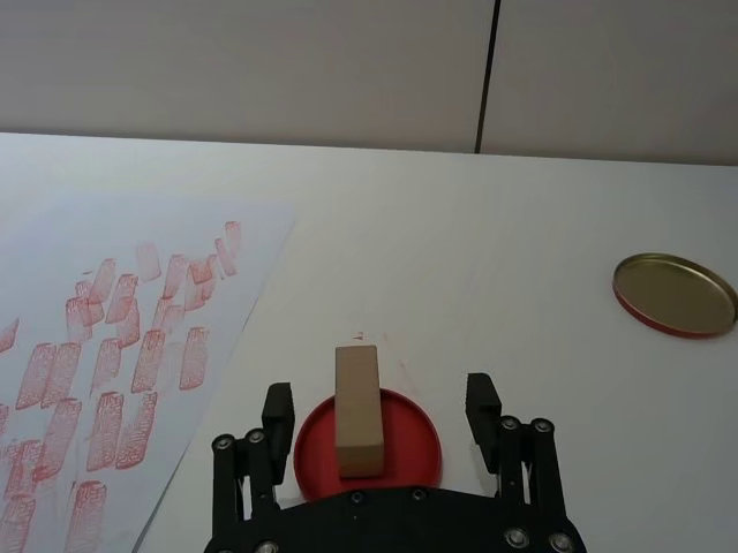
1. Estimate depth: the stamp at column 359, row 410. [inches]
About 6.9 in
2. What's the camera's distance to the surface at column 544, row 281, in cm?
About 28.0 cm
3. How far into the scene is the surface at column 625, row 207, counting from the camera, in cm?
About 32.4 cm
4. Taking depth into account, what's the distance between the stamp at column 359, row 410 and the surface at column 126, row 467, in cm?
About 11.8 cm
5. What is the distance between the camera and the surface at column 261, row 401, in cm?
About 23.1 cm
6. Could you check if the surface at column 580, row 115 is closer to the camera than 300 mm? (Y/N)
N
